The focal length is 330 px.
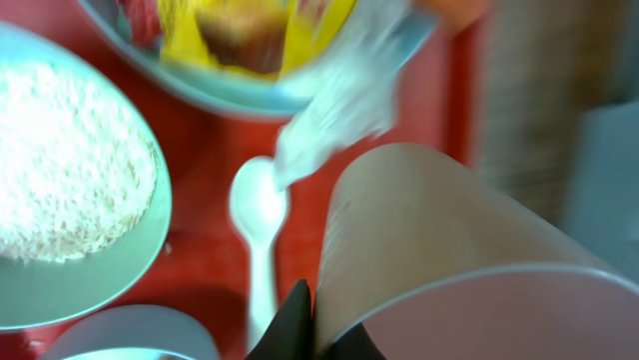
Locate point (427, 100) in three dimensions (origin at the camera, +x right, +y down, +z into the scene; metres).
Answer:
(0.068, -0.051, 0.205)

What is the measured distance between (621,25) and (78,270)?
37.9 cm

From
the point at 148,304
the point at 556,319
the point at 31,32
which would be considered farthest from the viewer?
the point at 148,304

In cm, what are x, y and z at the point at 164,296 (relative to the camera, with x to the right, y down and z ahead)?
(-9.6, 7.1, 19.9)

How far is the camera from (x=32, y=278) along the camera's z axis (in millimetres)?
153

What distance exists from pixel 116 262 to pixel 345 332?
5.45 inches

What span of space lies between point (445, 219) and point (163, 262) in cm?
17.6

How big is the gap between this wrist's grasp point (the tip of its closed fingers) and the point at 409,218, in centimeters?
4.1

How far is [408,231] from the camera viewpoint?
2.60 inches

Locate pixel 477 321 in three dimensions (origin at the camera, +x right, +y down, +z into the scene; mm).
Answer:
(48, 43, 98)

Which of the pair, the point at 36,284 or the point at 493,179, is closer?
the point at 36,284

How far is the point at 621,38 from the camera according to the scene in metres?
0.236

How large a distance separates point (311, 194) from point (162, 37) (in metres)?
0.115

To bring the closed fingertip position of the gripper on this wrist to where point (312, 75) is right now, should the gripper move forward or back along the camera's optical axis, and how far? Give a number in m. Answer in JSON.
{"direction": "forward", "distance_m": 0.037}

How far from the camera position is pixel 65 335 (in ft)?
0.579

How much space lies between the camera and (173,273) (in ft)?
0.641

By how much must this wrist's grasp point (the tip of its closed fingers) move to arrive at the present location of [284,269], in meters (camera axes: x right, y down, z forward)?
(-0.023, 0.025, 0.122)

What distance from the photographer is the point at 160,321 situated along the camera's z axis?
18.2 centimetres

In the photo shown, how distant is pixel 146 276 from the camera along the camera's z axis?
191 millimetres

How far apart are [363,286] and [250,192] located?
0.128 metres

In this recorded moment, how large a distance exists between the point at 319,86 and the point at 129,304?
0.172 meters

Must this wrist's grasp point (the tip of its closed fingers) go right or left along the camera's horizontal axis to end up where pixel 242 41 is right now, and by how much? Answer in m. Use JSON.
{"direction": "left", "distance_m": 0.025}

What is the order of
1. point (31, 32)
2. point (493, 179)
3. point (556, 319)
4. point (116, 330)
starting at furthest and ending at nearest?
point (493, 179) → point (116, 330) → point (31, 32) → point (556, 319)

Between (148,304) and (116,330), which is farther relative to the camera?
(148,304)

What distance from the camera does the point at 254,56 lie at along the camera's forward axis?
115 mm

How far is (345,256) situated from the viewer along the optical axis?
2.84 inches

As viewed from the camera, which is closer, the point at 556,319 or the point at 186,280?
the point at 556,319
